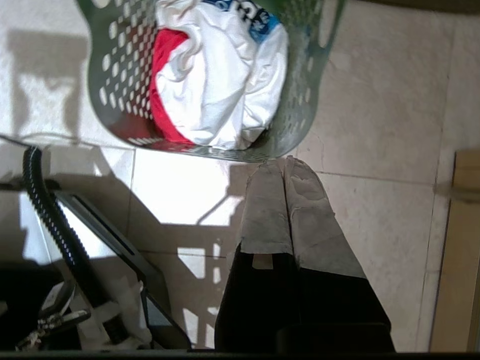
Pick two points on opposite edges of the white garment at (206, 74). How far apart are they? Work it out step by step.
Actual size ~ 22.1 cm
Edges: (156, 74), (285, 74)
Size in the image = 285 - 156 = 129 px
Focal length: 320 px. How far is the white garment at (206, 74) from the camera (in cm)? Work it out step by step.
Depth = focal length * actual size / size in the image = 320 * 22.1 / 129 = 54.8 cm
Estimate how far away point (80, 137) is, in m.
0.65
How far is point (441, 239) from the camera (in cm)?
76.8
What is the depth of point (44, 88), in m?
0.64
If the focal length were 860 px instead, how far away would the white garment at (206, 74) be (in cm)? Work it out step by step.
Depth = focal length * actual size / size in the image = 860 * 22.1 / 129 = 147.3 cm
